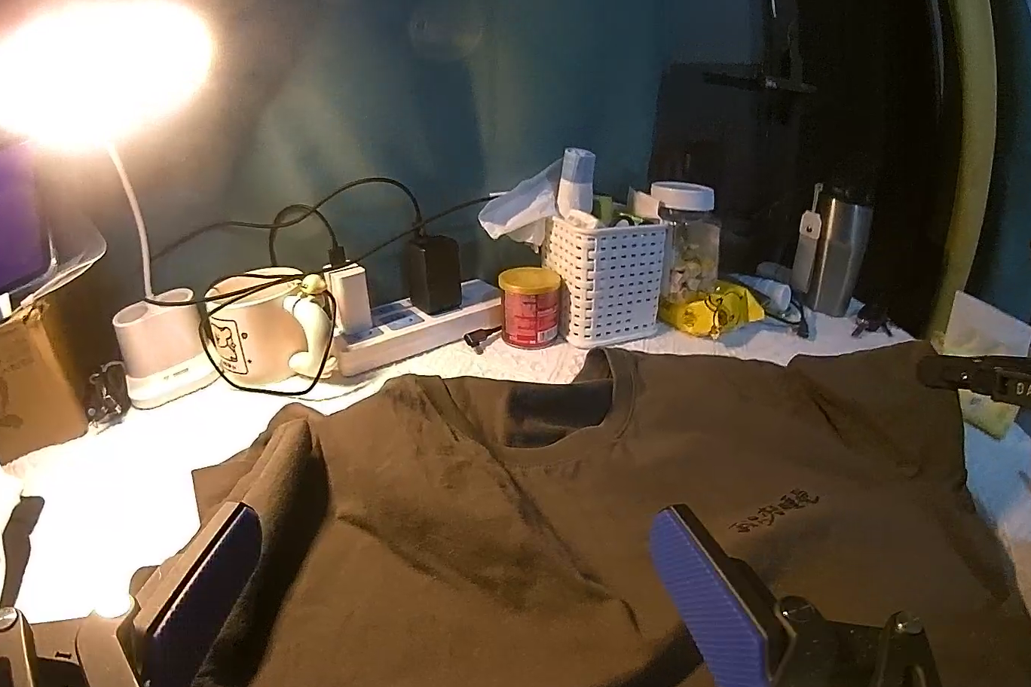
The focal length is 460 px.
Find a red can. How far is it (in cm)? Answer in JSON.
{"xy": [529, 307], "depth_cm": 40.2}
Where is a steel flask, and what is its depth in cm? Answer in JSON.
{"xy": [833, 262], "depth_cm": 40.8}
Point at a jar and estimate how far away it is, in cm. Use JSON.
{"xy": [686, 240], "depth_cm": 38.7}
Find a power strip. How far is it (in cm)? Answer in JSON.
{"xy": [414, 331], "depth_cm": 41.5}
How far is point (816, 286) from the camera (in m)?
0.44
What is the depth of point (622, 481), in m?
0.27
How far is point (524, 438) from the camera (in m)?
0.30
